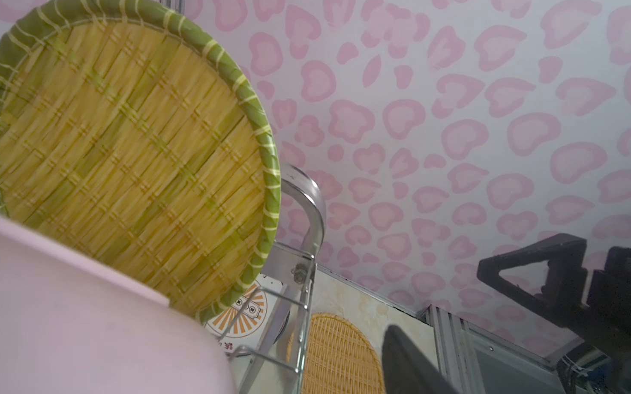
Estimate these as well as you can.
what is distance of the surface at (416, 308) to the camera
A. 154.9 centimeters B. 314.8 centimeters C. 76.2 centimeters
C.
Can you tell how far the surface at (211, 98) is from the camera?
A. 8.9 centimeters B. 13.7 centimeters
B.
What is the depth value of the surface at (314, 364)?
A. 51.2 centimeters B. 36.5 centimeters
A.
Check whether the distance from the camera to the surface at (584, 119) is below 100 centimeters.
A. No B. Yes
B.
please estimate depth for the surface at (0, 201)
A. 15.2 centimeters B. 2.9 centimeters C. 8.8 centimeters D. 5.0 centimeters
A.
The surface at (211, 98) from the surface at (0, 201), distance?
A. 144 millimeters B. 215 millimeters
A.
